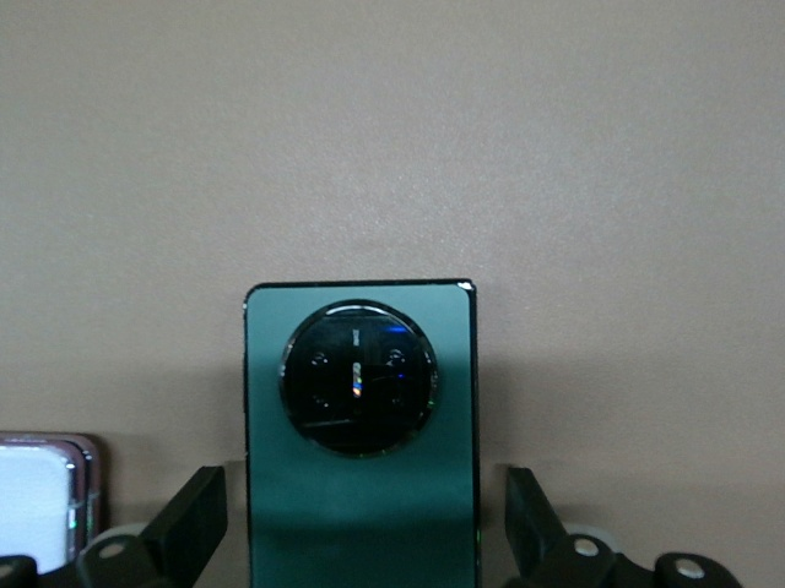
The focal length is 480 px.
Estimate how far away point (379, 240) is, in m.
0.151
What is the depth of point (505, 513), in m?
0.146
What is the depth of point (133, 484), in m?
0.154
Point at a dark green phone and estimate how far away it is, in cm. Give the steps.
Location: (363, 501)
Edge pixels: (247, 436), (476, 433)
Size in the image = √((476 − 247)² + (436 − 433)²) = 229 px
Real size ≈ 6.6 cm
Depth = focal length × real size / size in the image = 480 × 6.6 / 229 = 13.8 cm
